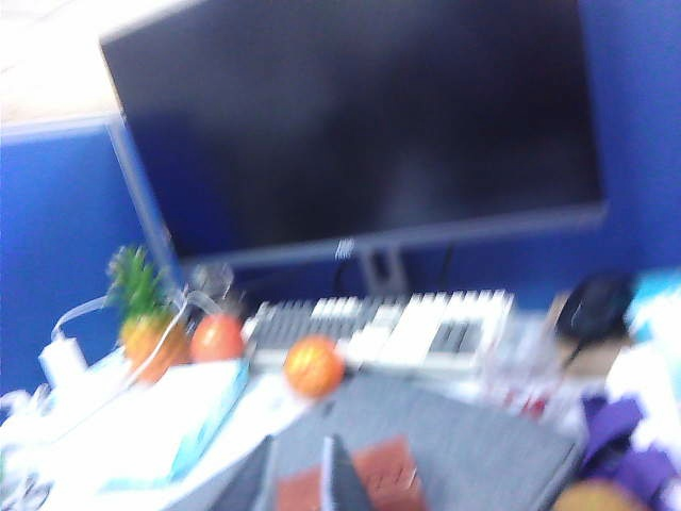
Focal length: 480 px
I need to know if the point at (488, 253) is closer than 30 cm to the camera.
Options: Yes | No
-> No
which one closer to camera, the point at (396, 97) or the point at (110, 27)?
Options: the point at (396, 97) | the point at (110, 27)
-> the point at (396, 97)
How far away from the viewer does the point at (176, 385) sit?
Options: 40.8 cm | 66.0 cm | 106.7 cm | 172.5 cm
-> 66.0 cm
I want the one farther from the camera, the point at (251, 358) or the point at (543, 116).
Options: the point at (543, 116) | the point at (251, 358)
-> the point at (251, 358)
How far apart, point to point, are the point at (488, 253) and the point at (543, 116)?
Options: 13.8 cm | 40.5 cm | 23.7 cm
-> 23.7 cm
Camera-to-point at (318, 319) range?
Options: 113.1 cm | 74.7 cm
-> 74.7 cm
